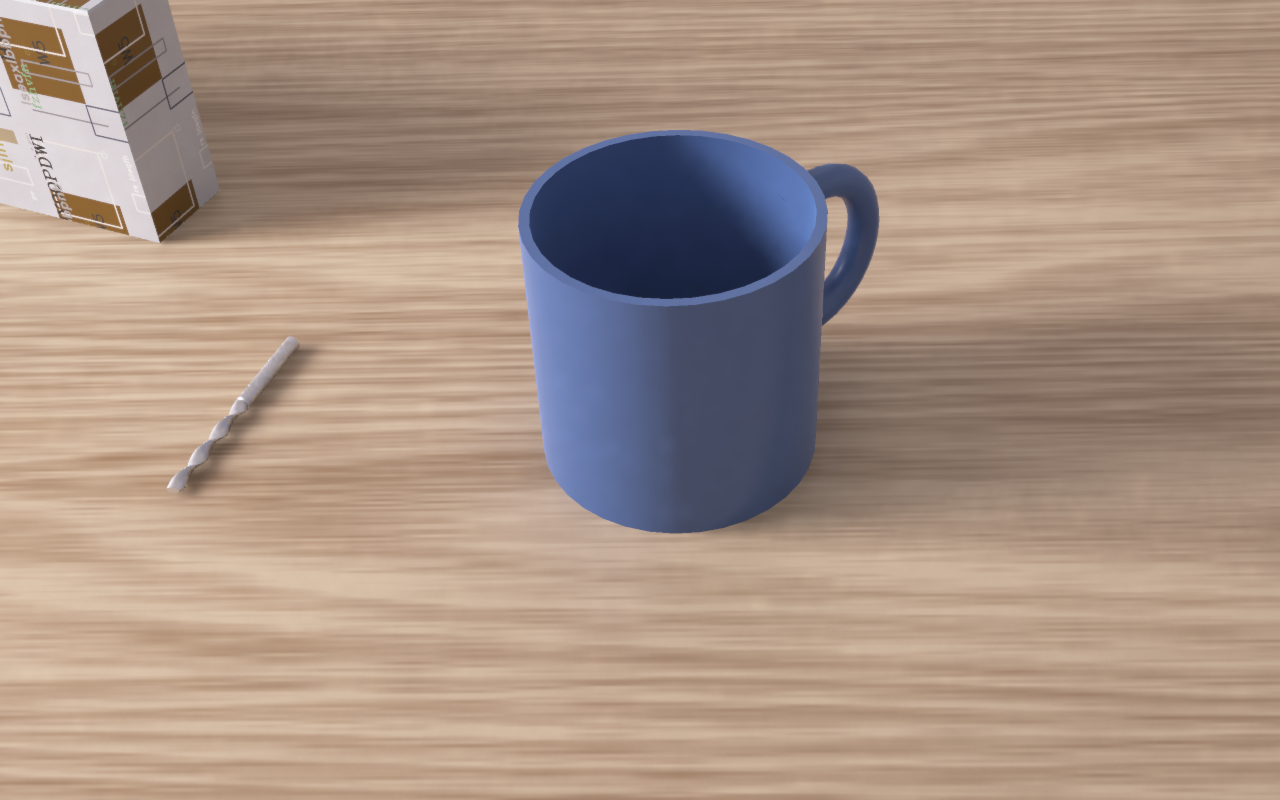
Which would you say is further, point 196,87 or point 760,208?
point 196,87

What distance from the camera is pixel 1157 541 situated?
0.41 m

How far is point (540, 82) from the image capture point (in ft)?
2.04

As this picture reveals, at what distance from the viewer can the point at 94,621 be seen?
408 millimetres

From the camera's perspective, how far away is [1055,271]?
510 millimetres

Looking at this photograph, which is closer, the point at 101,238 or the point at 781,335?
the point at 781,335

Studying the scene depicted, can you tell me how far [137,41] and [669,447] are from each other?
0.25 meters

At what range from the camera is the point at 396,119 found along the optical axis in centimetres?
60.5

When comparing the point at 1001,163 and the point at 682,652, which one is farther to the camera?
the point at 1001,163

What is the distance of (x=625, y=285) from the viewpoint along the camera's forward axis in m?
0.46

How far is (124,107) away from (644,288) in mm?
197

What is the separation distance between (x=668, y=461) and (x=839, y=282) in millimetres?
96

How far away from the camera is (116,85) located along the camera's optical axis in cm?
50.3

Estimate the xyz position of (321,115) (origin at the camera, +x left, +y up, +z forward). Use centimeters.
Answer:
(13.2, 11.8, 61.0)

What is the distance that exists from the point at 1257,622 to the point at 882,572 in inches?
3.91

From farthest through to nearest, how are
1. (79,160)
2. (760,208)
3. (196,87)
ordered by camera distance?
(196,87) → (79,160) → (760,208)

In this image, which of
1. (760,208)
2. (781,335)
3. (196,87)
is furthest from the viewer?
(196,87)

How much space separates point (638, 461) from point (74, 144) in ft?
0.85

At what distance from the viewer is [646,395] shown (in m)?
0.39

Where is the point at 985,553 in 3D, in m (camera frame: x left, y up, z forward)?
(-0.097, -0.043, 0.413)

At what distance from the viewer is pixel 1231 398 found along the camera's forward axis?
0.46 meters

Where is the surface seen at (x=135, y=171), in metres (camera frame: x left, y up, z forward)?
(0.180, 0.081, 0.523)

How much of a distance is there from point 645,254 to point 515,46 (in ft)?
0.75
